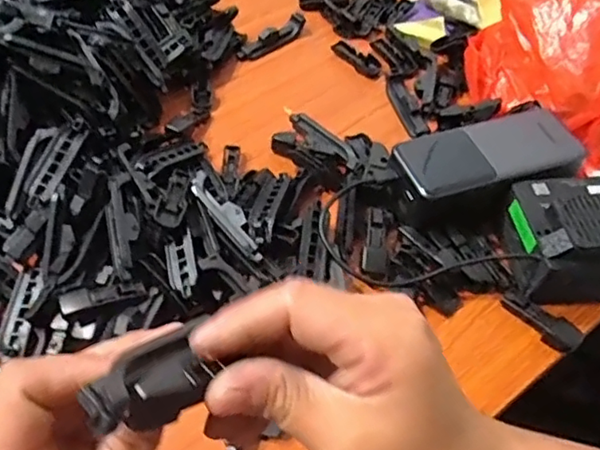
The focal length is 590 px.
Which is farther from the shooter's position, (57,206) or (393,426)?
(57,206)

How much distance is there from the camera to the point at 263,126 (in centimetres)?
48.7

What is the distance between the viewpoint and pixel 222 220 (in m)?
0.376

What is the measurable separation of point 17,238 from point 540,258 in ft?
1.086

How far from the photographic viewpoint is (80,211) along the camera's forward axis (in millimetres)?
369

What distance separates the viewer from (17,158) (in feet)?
1.239

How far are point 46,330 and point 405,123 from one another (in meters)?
0.322

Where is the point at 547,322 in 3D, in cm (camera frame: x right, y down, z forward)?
(15.5, 6.2, 38.6)

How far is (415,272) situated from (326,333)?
21.6 centimetres

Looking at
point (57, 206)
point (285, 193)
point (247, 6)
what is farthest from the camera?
point (247, 6)

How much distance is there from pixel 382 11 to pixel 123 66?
0.892 feet

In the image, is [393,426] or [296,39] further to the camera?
[296,39]

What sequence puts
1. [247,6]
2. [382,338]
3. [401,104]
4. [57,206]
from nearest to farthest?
[382,338]
[57,206]
[401,104]
[247,6]

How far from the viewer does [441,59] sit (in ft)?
1.785

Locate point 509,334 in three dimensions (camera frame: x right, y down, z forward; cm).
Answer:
(13.5, 7.1, 39.3)

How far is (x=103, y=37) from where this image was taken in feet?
1.426

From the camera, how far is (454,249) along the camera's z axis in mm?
405

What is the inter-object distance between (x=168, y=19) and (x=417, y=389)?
1.390 feet

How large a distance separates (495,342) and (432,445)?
0.700 feet

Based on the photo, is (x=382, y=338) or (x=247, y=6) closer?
(x=382, y=338)

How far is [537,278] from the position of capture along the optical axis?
38.4 centimetres

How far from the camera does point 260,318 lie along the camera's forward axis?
0.191 meters

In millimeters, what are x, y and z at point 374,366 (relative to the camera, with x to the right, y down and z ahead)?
(23, 45, 186)
